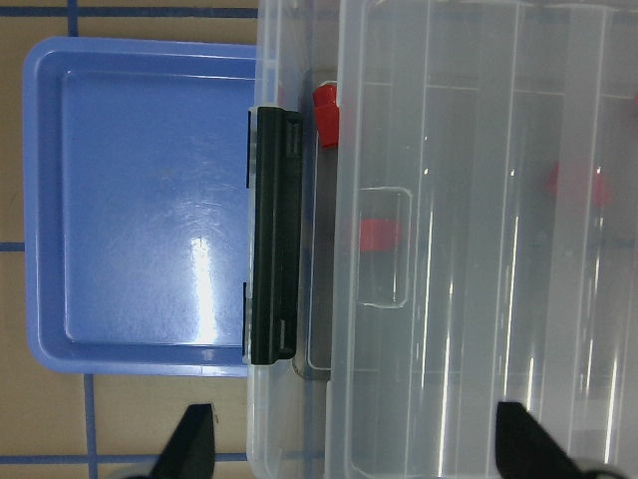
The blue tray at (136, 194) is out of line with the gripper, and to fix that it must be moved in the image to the right.
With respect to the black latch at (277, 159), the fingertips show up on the right side of the frame.
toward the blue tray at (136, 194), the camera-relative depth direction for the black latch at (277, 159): farther
